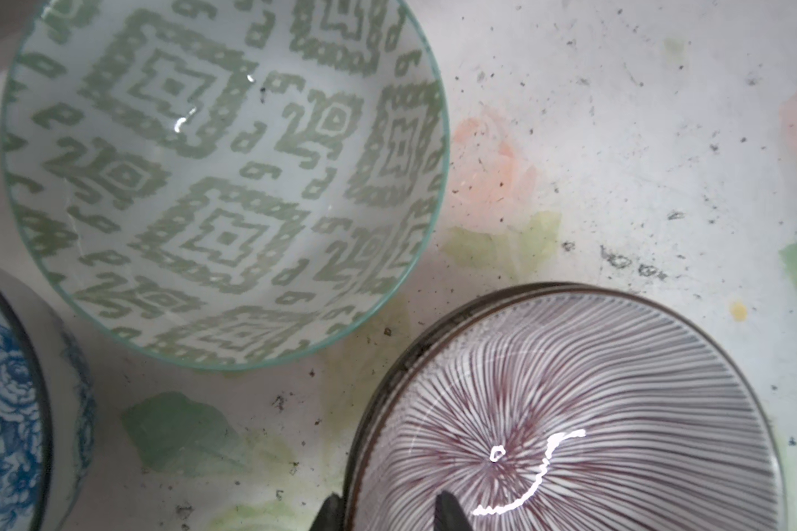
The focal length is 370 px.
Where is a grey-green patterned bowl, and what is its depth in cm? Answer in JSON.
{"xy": [226, 125], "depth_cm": 14.3}
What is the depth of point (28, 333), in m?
0.097
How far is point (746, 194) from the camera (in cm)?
16.8
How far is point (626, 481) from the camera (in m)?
0.125
